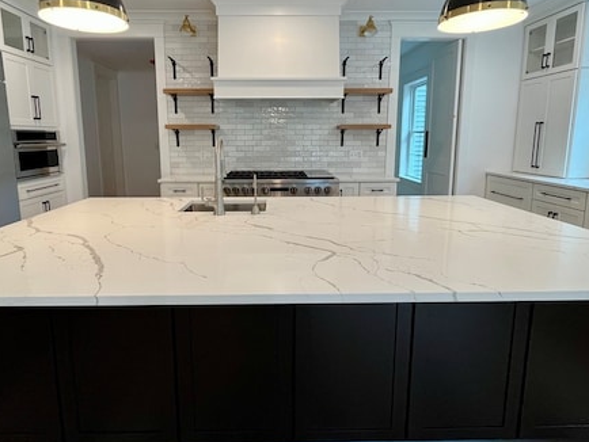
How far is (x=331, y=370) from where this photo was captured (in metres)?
1.37

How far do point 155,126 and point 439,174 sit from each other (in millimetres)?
4663

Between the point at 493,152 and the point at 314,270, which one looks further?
the point at 493,152

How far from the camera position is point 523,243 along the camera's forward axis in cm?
151

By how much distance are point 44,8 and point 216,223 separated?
122 centimetres

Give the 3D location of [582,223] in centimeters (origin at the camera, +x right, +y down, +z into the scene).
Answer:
(232, -1, 305)

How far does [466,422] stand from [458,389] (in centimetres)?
15

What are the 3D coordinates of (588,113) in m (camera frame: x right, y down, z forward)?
(2.71, -1.03, 3.40)

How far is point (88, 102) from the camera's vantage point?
492 cm

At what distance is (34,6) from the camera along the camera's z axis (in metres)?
3.13

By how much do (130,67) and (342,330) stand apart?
232 inches

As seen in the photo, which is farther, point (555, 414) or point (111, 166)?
point (111, 166)

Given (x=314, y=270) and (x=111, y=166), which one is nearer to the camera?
(x=314, y=270)

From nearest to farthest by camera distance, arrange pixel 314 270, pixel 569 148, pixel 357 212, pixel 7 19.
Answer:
pixel 314 270, pixel 357 212, pixel 7 19, pixel 569 148

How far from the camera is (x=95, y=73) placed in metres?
5.12

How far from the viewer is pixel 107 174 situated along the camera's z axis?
5600 millimetres

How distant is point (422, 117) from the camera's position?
5.10m

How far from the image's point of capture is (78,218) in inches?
71.7

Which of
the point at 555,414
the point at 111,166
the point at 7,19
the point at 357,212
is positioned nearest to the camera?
the point at 555,414

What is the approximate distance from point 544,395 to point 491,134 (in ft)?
11.2

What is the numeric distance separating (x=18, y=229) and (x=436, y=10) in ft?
13.7

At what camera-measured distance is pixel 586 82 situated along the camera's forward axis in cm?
332

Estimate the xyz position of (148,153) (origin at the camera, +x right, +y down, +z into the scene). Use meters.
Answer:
(-2.63, -1.23, 6.14)
